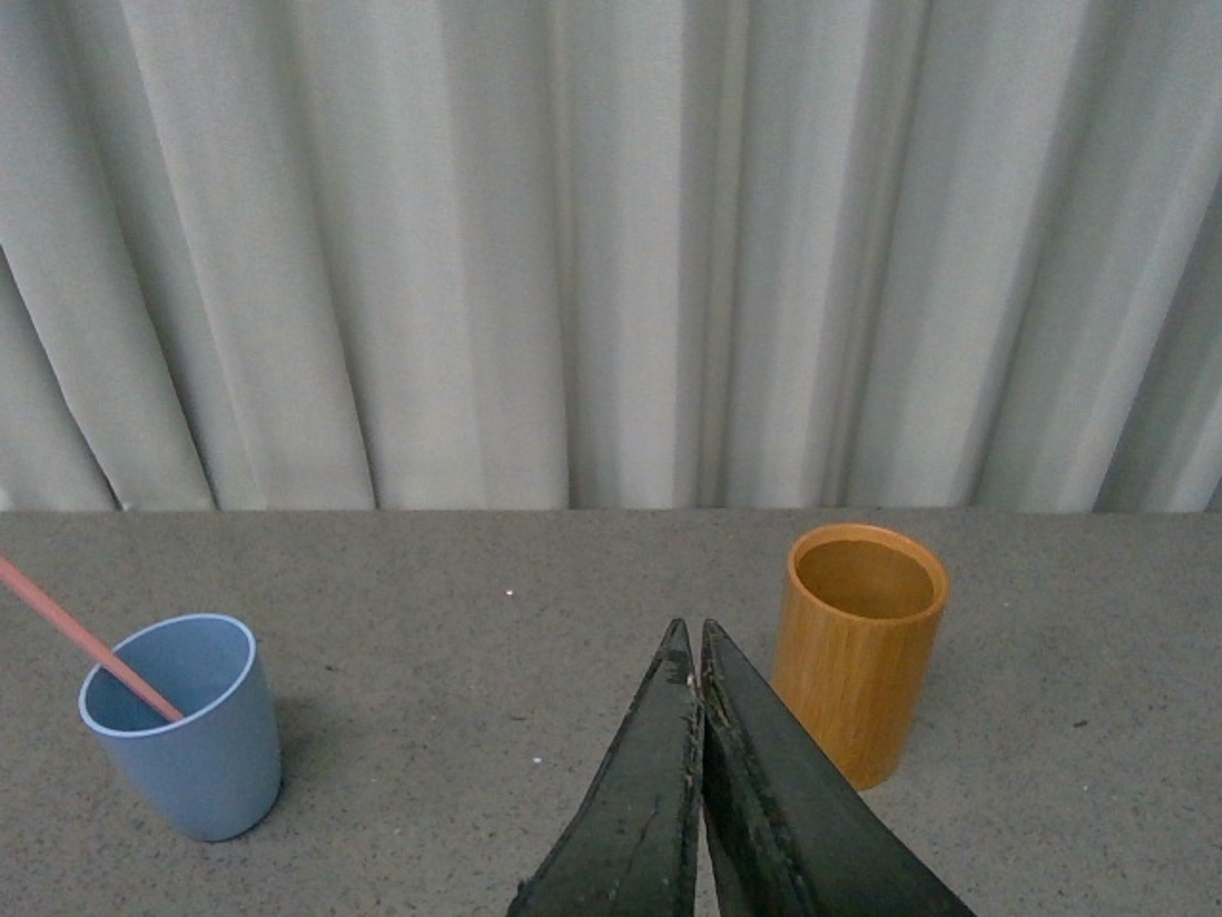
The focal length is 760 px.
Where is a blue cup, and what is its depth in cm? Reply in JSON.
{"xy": [205, 768], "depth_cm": 36.0}
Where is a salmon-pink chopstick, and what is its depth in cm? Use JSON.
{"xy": [10, 574], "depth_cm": 33.5}
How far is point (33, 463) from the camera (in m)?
0.64
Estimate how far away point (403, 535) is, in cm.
63.3
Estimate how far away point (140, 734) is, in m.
0.34
